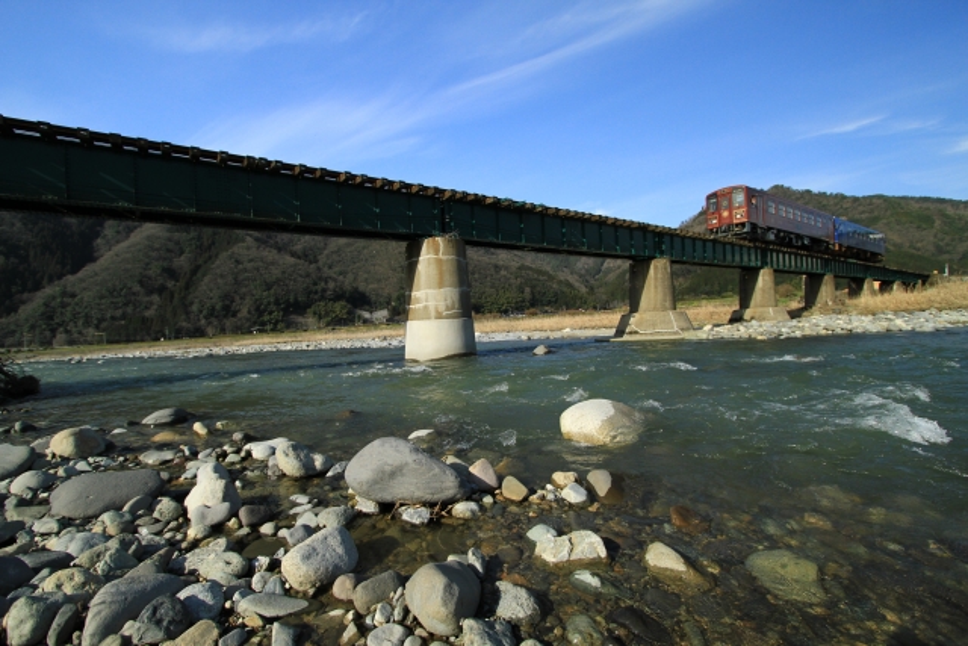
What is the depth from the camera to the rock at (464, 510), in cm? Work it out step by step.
Edge pixels: (450, 510), (480, 510)
Physical span parallel to the image plane ≈ 32.0 cm
Apparent span = 480 - 450 = 30 px
Focal length ≈ 480 px
Depth = focal length · physical span / apparent span = 480 · 32.0 / 30 = 512.0 cm
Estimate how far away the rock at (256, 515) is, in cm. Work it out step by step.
Edge pixels: (238, 514), (273, 514)
Physical span parallel to the image plane ≈ 36.7 cm
Apparent span = 273 - 238 = 35 px
Depth = focal length · physical span / apparent span = 480 · 36.7 / 35 = 503.3 cm
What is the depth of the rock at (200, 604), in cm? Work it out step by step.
Edge pixels: (176, 596), (224, 596)
Physical span parallel to the image plane ≈ 35.3 cm
Apparent span = 224 - 176 = 48 px
Depth = focal length · physical span / apparent span = 480 · 35.3 / 48 = 353.0 cm
